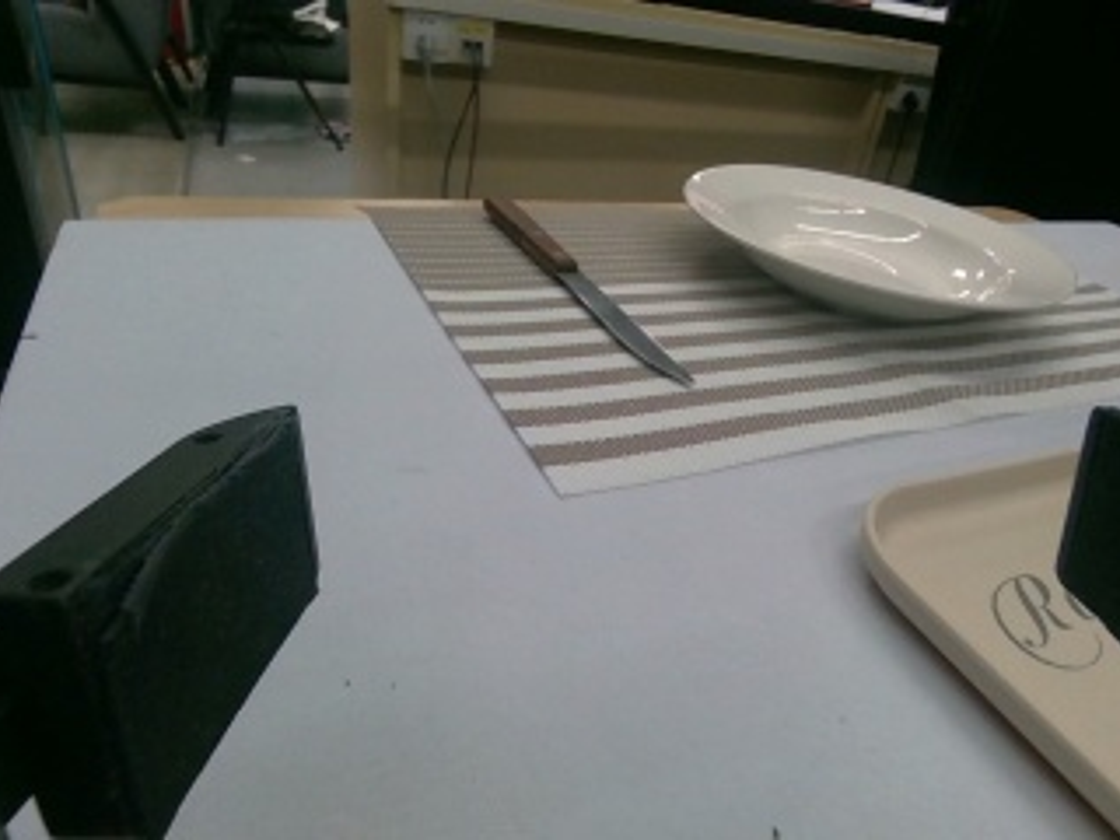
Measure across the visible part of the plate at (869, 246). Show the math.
Real span ≈ 19.4 cm
Edge pixels: (688, 197), (1058, 302)
Span in pixels = √((1058 − 688)² + (302 − 197)²) = 385 px
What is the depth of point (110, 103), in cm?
315.4
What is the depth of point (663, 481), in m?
0.247
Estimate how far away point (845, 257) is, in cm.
46.1
